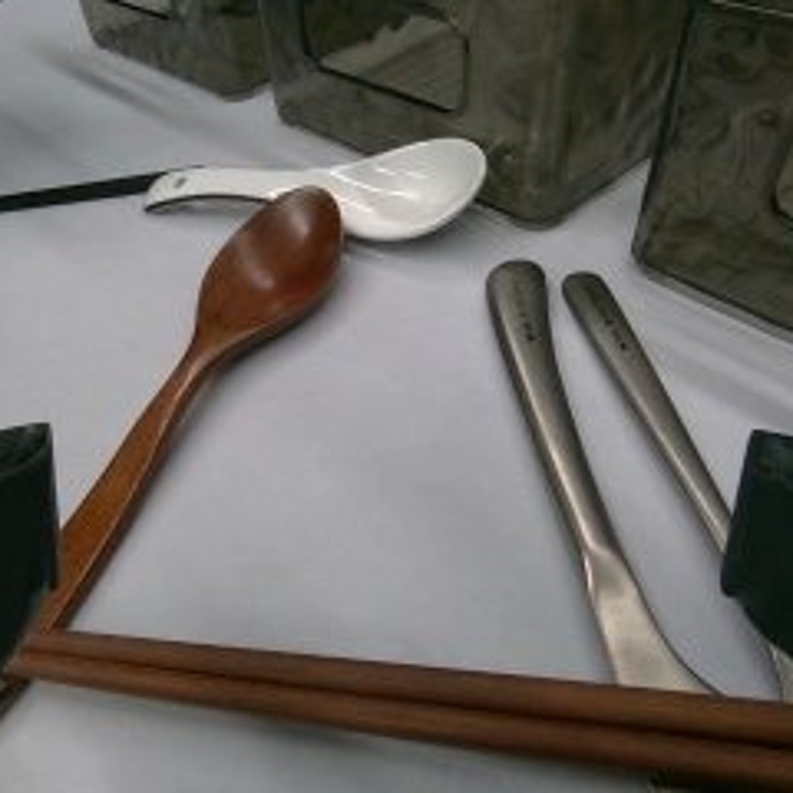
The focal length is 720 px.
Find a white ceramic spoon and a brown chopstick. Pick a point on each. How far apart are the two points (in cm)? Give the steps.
White ceramic spoon: at (401, 189), depth ≈ 24.1 cm
Brown chopstick: at (669, 735), depth ≈ 11.9 cm
Difference in the image plane ≈ 13.0 cm
Depth difference = 24.1 - 11.9 = 12.2 cm
Total distance = sqrt(difference in the image plane^2 + depth difference^2) = sqrt(13.0^2 + 12.2^2) = 17.8 cm
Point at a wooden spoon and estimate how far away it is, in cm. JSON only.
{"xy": [272, 272], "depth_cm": 21.8}
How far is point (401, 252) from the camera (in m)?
0.241
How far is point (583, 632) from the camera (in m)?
0.145
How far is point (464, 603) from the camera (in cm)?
15.3
